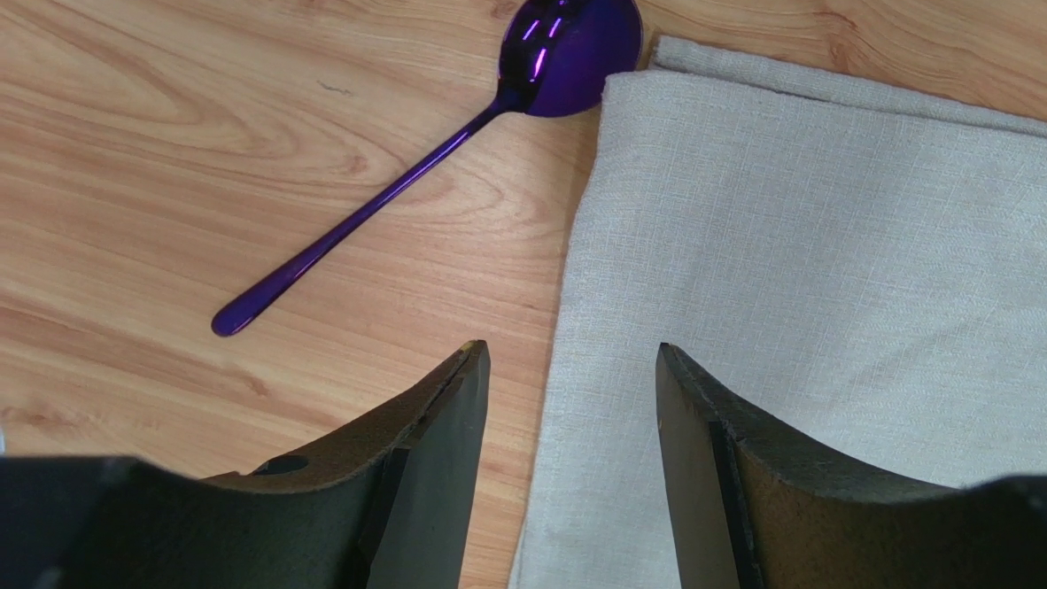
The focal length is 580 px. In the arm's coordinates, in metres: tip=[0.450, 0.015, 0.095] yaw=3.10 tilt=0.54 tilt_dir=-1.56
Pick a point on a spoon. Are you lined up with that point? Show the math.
Spoon: pixel (572, 36)
Spot straight below the gripper: (580, 264)
Offset right in the picture ≈ -0.003 m
Offset up in the picture ≈ 0.080 m
Picture right, in the arm's axes = (cos(yaw), sin(yaw)) = (cos(3.10), sin(3.10)) = (-0.999, 0.042)
Picture up, in the arm's axes = (-sin(yaw), cos(yaw)) = (-0.042, -0.999)
Move = offset right × picture right + offset up × picture up = -0.003 × (-0.999, 0.042) + 0.080 × (-0.042, -0.999) = (0.000, -0.080) m
Goal = tip + move = (0.450, 0.015) + (0.000, -0.080) = (0.450, -0.065) m
Distance to move = √(0.000² + (-0.080)²) = 0.080 m
Lined up (within 0.02 m)? 0.080 ≥ 0.02, so no
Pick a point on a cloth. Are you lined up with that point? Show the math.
Cloth: pixel (860, 234)
Spot straight below the gripper: (580, 264)
Offset right in the picture ≈ 0.104 m
Offset up in the picture ≈ 0.014 m
Picture right, in the arm's axes = (cos(yaw), sin(yaw)) = (cos(3.10), sin(3.10)) = (-0.999, 0.042)
Picture up, in the arm's axes = (-sin(yaw), cos(yaw)) = (-0.042, -0.999)
Move = offset right × picture right + offset up × picture up = 0.104 × (-0.999, 0.042) + 0.014 × (-0.042, -0.999) = (-0.104, -0.010) m
Goal = tip + move = (0.450, 0.015) + (-0.104, -0.010) = (0.346, 0.005) m
Distance to move = √((-0.104)² + (-0.010)²) = 0.104 m
Lined up (within 0.02 m)? 0.104 ≥ 0.02, so no
